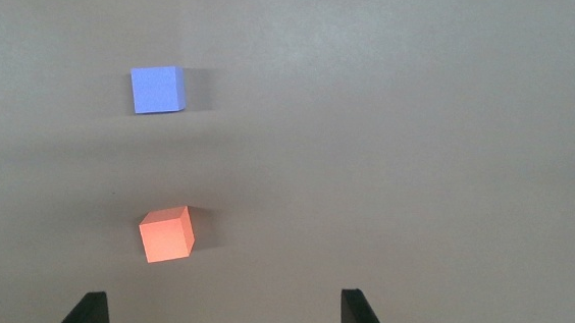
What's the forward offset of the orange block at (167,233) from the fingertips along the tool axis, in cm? 39.8 centimetres
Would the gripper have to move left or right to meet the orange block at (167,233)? left
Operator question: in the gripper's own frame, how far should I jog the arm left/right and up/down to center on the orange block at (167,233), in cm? left: 10.6 centimetres; down: 10.3 centimetres
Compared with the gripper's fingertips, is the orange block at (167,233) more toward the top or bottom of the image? top
